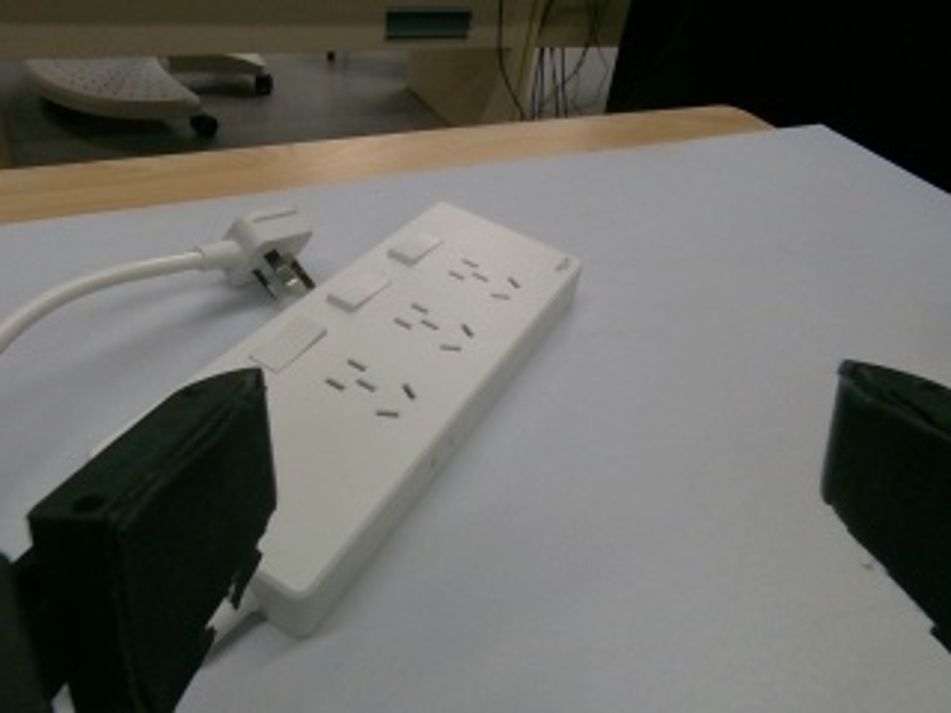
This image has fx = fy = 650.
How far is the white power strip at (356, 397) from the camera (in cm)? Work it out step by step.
Real size ~ 8.6 cm
Edges: (268, 328), (441, 463)
Size in pixels = sqrt((441 - 268)**2 + (463 - 328)**2) = 219 px
Distance = focal length * real size / size in pixels = 650 * 8.6 / 219 = 25.5 cm
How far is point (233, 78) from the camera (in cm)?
199.9
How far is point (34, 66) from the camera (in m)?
1.61
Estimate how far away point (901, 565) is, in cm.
8.1
